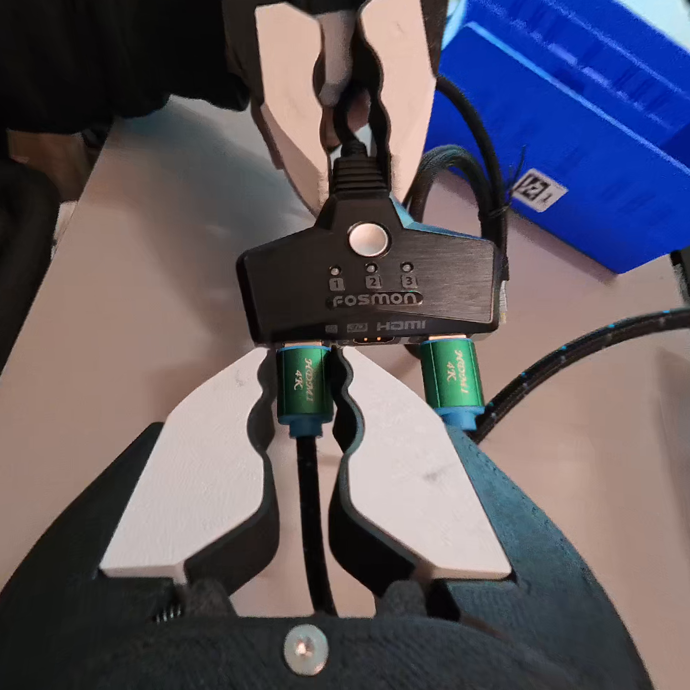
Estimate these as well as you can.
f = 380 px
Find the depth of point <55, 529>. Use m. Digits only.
0.061
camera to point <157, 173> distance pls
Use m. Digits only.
0.285
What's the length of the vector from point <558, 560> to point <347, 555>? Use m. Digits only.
0.036
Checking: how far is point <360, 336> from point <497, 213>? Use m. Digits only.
0.125
